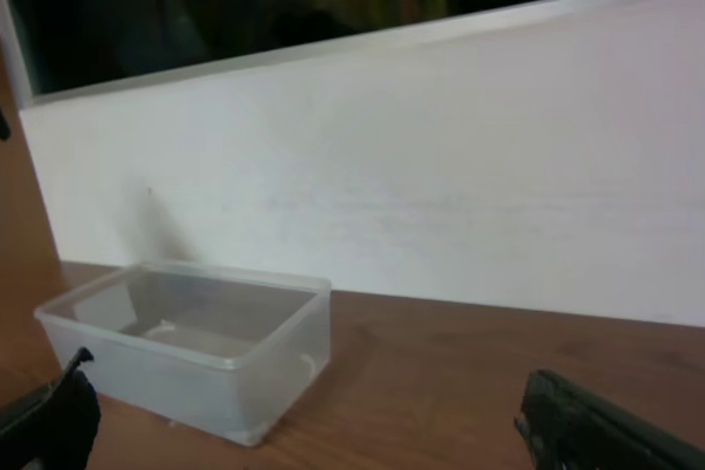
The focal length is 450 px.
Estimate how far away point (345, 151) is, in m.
0.625
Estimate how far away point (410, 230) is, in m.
0.622
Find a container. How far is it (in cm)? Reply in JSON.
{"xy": [204, 336], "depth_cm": 62.1}
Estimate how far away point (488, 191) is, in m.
0.555
